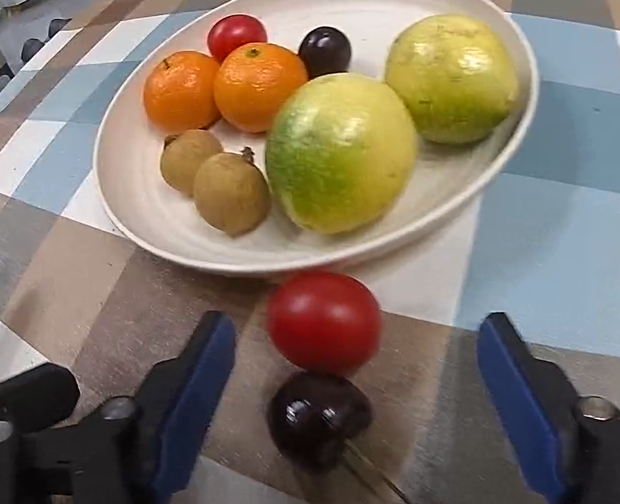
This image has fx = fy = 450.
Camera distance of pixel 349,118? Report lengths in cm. 12.0 cm
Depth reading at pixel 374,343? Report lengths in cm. 11.8 cm
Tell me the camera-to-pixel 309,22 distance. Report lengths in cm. 23.6 cm
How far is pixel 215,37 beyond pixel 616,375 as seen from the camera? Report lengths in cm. 10.0 cm
